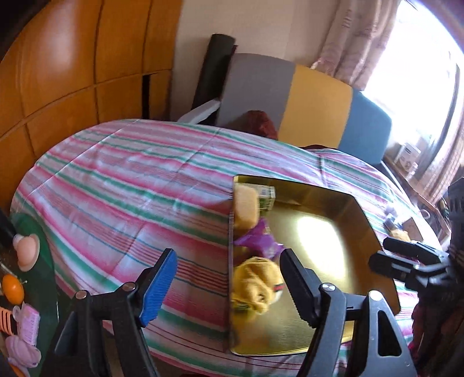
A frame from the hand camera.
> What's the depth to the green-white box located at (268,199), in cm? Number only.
29.7
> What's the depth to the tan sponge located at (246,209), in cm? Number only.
24.5
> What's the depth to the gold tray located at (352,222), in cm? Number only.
32.0
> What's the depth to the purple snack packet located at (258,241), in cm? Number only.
22.8
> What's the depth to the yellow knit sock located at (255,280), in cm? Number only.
17.3
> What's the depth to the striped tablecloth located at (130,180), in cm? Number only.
33.7
